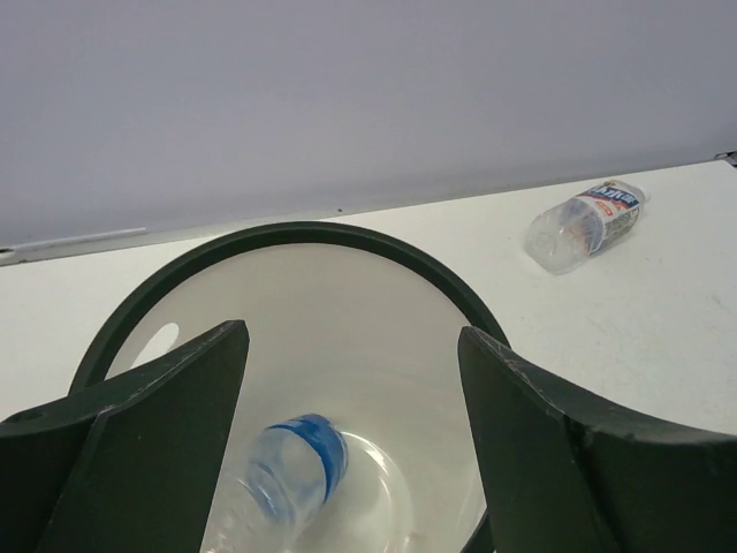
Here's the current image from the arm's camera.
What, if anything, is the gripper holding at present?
Nothing.
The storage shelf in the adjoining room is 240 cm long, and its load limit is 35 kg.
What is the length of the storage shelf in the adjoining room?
The storage shelf in the adjoining room is 240 cm long.
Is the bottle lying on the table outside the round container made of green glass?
No, it is clear plastic.
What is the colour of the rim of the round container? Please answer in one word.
Black
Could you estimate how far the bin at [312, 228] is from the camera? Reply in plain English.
Roughly 25.2 cm.
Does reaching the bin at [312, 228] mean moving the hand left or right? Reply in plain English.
left
